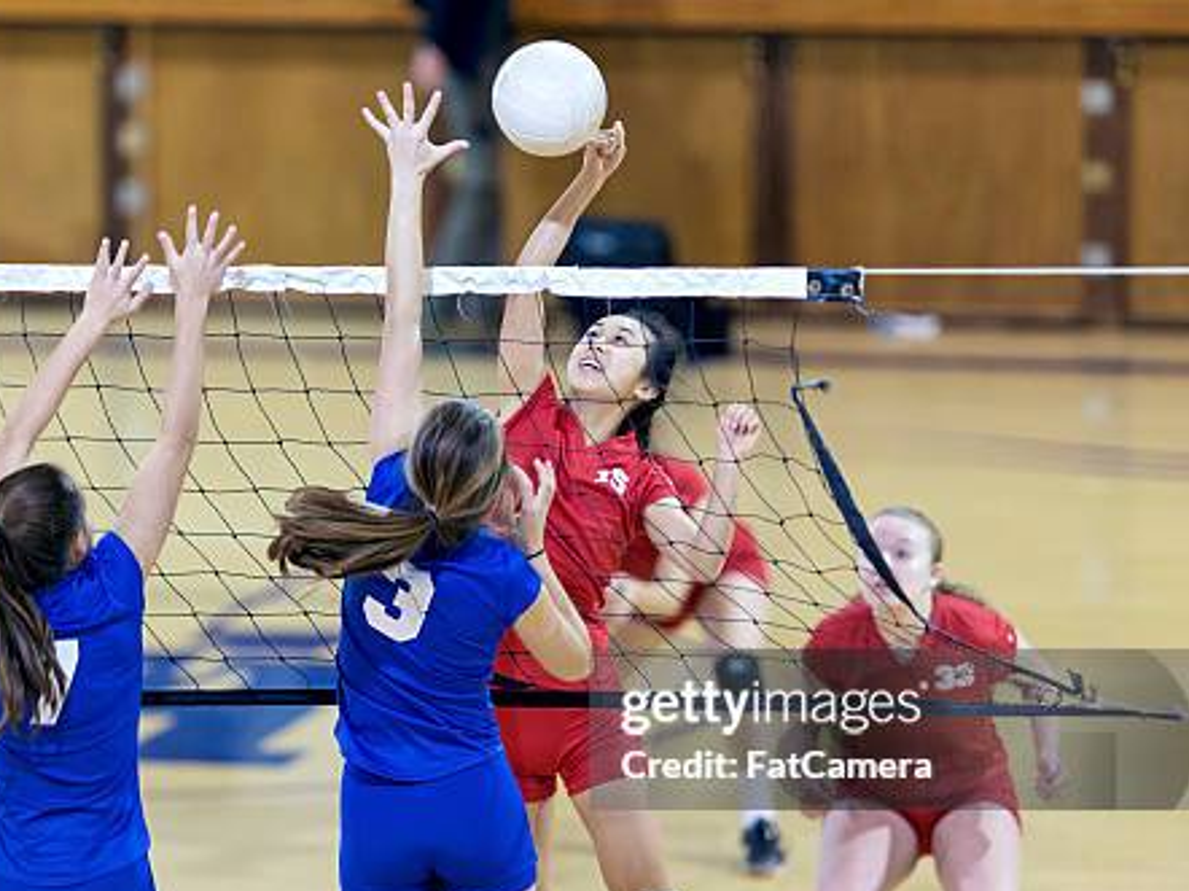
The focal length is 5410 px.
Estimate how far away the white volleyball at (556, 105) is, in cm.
1225.8
